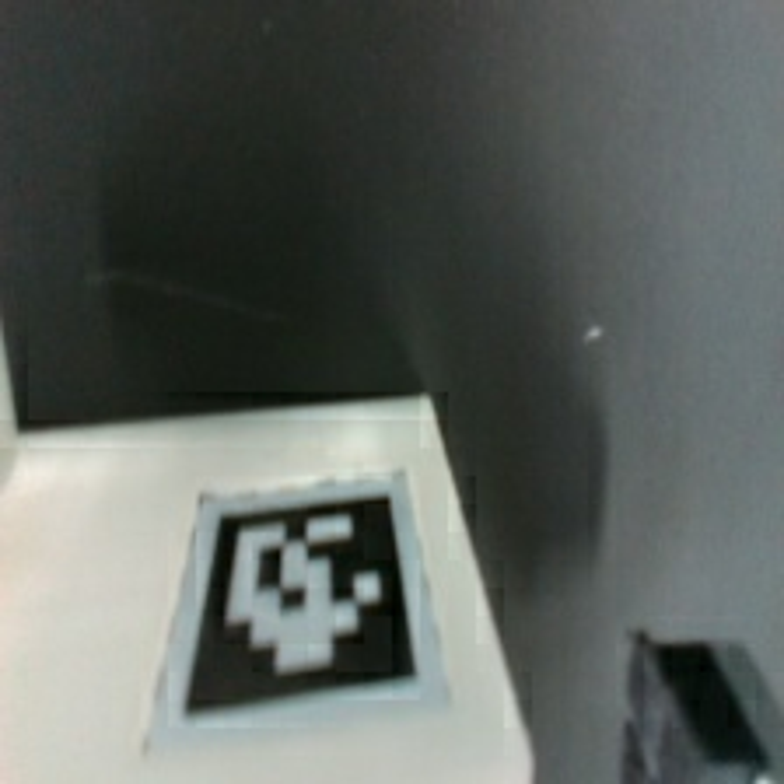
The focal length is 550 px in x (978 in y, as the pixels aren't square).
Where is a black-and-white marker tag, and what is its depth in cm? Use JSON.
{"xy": [313, 603], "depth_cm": 5.8}
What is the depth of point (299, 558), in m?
0.063
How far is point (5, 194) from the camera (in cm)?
7.3
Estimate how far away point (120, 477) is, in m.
0.073
